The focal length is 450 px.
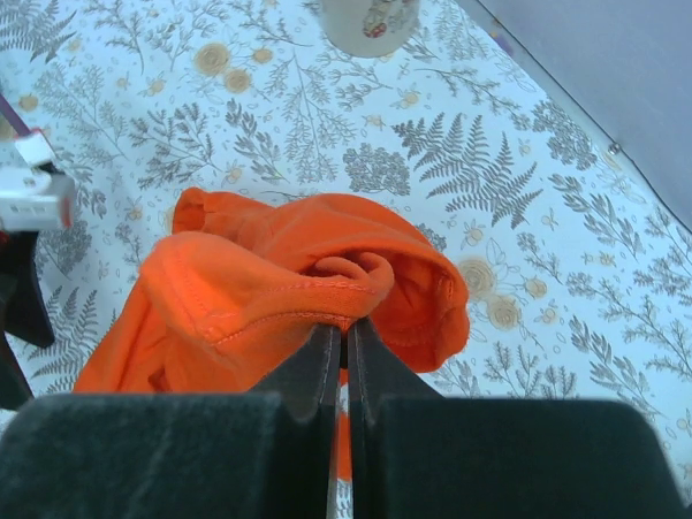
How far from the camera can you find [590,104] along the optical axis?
17.34 inches

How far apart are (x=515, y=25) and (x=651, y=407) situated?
390 millimetres

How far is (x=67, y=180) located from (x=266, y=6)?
307 mm

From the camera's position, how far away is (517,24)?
46.1cm

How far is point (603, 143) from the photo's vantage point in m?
0.434

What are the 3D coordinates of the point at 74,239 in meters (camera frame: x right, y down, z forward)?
(-0.277, -0.020, 0.460)

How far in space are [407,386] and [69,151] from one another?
1.708ft

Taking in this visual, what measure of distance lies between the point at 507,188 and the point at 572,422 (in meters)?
0.431

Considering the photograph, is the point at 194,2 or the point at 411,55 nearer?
the point at 411,55

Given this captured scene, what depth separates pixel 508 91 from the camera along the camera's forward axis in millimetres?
452

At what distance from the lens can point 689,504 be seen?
368mm

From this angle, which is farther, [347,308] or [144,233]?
[144,233]

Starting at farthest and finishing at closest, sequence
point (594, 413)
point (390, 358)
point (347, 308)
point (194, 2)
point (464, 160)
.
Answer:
point (194, 2), point (464, 160), point (347, 308), point (390, 358), point (594, 413)

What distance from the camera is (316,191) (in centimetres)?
44.8

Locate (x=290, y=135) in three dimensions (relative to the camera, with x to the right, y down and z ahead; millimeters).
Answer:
(-56, -127, 462)

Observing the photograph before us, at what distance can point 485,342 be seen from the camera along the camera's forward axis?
40.7 cm

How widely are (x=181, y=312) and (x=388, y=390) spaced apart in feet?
0.285

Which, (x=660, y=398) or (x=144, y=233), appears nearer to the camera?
(x=660, y=398)

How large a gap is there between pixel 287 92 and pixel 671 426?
0.474m

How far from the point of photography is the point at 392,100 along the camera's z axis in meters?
0.460

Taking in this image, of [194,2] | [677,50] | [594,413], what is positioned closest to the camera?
[594,413]

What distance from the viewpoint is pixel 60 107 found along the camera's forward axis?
49.2cm

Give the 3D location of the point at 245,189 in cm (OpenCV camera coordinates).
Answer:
(-10.0, -7.0, 45.5)
